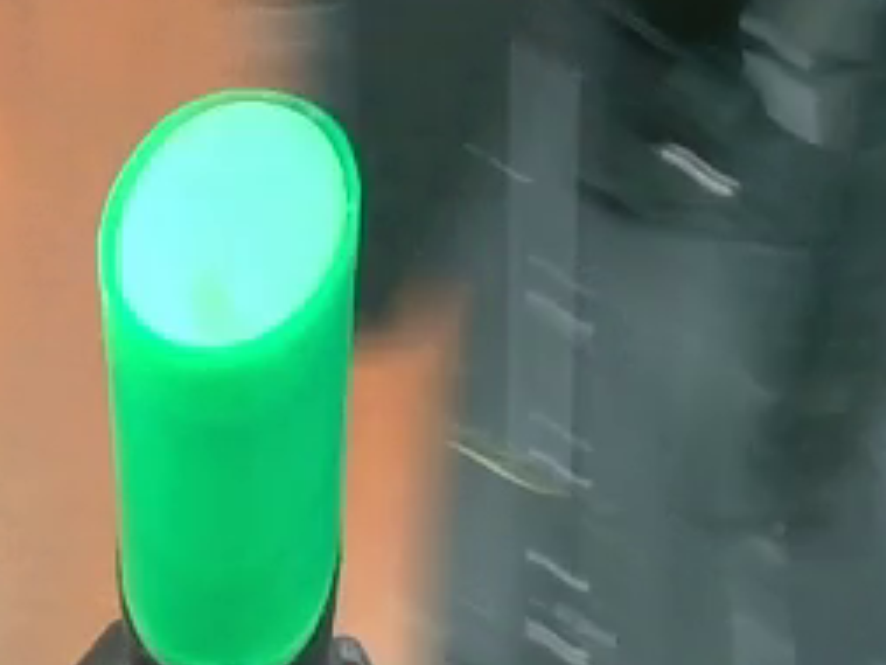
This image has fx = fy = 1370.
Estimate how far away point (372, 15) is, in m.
0.107
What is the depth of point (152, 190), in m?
0.081
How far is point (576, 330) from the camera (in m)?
0.439
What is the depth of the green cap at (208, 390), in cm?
8.2
